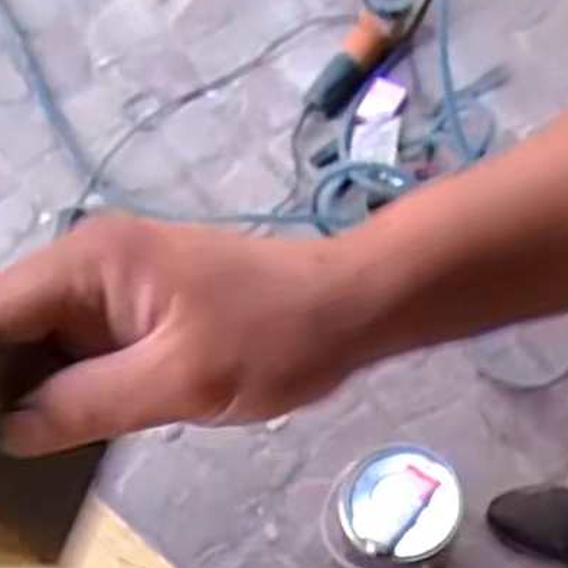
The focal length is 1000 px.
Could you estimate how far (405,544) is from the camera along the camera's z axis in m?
1.192

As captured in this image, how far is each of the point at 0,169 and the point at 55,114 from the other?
128mm

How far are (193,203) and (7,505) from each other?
4.421ft

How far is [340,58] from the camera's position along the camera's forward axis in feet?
5.484

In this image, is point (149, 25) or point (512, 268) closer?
point (512, 268)

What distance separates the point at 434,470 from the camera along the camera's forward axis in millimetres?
1228

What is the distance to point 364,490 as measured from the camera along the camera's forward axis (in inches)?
47.85

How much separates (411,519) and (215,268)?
928mm

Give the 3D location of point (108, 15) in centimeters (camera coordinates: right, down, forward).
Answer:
(-29.7, -46.2, 181.2)

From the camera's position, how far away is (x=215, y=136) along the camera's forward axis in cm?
170.1

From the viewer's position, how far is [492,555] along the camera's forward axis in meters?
1.339

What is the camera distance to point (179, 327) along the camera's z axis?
0.325 meters

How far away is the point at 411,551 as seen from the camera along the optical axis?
1191mm

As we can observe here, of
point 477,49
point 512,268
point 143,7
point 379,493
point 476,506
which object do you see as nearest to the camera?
point 512,268

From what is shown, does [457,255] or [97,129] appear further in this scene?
[97,129]

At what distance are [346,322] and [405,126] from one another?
4.398 ft

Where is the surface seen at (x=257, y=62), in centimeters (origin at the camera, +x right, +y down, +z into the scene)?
(-4.2, -38.1, 178.4)

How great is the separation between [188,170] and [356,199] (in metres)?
0.301

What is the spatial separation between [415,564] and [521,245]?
91.8cm

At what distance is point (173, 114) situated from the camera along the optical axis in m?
1.727

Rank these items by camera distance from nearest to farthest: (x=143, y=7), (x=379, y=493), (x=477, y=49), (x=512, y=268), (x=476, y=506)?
(x=512, y=268) → (x=379, y=493) → (x=476, y=506) → (x=477, y=49) → (x=143, y=7)

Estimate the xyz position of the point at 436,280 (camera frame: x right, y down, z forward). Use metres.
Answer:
(0.055, -0.001, 0.362)

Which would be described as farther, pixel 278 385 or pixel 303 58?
pixel 303 58
